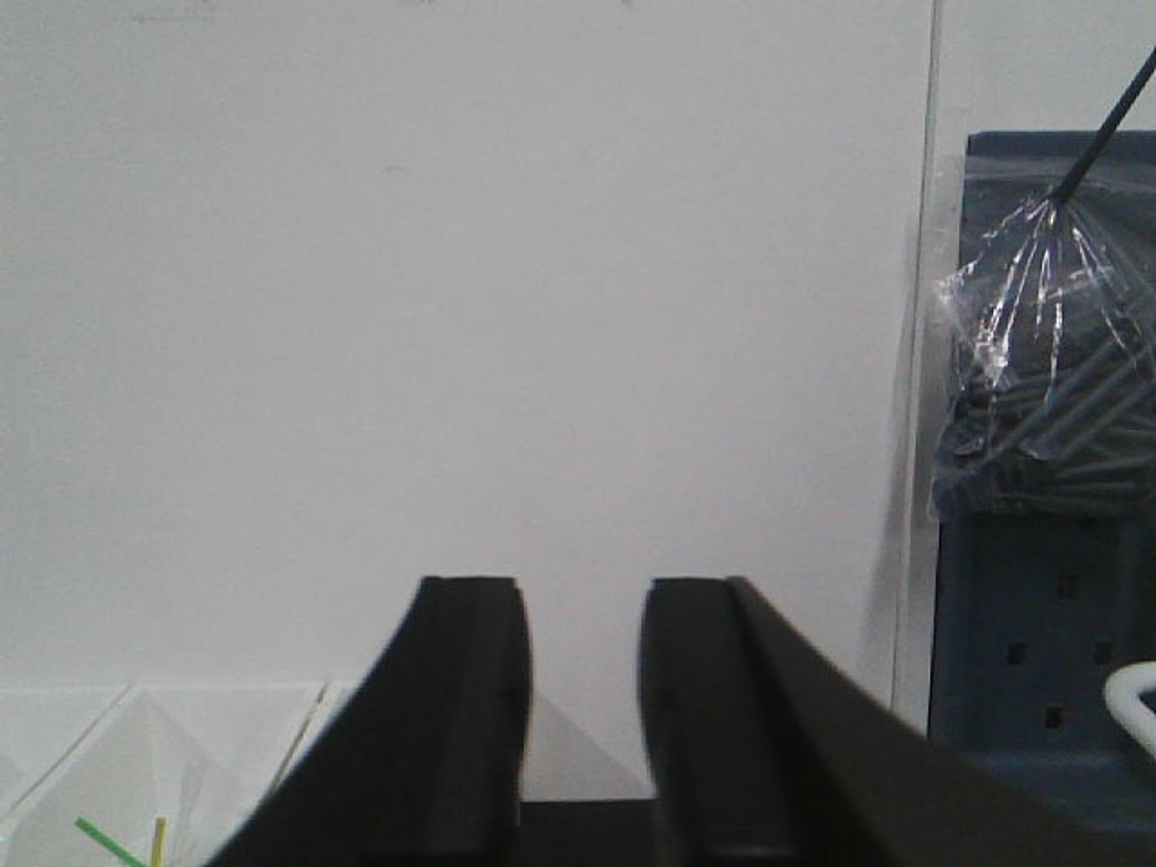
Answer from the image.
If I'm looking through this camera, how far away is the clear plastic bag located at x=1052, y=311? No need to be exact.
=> Maybe 25 inches.
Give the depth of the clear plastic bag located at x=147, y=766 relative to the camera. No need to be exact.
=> Looks like 28 inches.
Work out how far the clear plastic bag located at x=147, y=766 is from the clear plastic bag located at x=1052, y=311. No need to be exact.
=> roughly 30 inches
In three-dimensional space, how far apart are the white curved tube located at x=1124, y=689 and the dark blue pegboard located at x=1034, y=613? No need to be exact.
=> I'd say 6 inches.
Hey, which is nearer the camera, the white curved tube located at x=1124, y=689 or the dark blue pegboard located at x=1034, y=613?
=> Should be the white curved tube.
